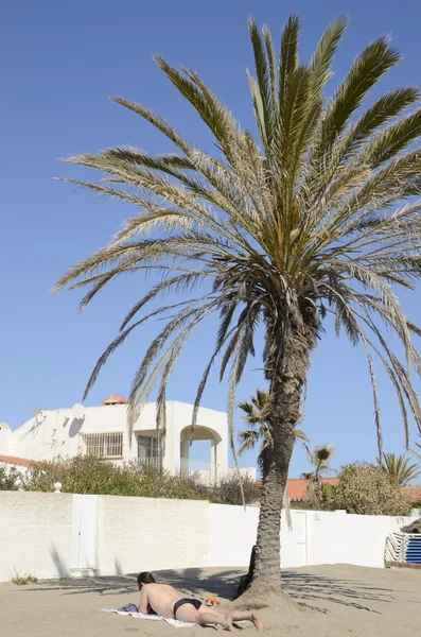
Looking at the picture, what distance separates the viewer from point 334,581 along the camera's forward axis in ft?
54.2

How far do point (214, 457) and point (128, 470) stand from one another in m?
15.0

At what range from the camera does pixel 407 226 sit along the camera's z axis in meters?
12.0

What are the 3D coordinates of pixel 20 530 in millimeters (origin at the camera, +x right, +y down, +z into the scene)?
(-3523, 3926, 13906)

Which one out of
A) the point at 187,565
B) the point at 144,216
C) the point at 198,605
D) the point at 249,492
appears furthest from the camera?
the point at 249,492

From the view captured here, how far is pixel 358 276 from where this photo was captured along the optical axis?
1157 cm

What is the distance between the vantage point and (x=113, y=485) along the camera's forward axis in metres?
19.2

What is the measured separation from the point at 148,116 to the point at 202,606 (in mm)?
7292

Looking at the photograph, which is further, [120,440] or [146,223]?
[120,440]

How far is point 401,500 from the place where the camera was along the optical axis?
1187 inches

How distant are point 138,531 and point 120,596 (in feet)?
16.8

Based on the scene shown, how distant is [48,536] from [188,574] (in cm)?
353

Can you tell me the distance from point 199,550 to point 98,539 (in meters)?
3.76

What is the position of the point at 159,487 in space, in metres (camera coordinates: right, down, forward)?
(-1.42, 4.73, 20.94)

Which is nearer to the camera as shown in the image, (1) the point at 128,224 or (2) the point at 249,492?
(1) the point at 128,224

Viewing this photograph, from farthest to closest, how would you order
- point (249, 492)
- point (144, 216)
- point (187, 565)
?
1. point (249, 492)
2. point (187, 565)
3. point (144, 216)

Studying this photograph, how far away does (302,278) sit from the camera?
38.8ft

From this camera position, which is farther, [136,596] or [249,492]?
[249,492]

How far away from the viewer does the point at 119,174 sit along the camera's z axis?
11.8 m

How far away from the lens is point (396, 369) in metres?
12.1

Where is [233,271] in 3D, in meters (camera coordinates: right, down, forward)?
(0.39, -0.78, 12.41)

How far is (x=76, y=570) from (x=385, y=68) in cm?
1104

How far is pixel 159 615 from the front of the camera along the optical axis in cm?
988
